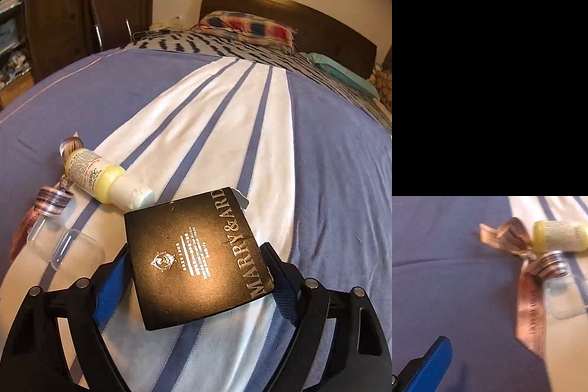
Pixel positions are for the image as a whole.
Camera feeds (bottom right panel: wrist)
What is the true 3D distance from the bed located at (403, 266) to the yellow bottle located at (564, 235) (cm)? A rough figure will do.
Best guess: 17 centimeters.
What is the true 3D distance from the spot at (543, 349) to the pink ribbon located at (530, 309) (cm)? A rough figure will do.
Best guess: 3 centimeters.
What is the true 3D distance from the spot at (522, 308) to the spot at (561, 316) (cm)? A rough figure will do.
Best guess: 3 centimeters.
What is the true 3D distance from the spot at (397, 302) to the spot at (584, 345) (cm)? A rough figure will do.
Best guess: 17 centimeters.
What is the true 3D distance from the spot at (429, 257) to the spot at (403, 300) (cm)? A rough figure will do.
Best guess: 6 centimeters.
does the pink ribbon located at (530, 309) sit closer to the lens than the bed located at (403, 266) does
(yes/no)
yes
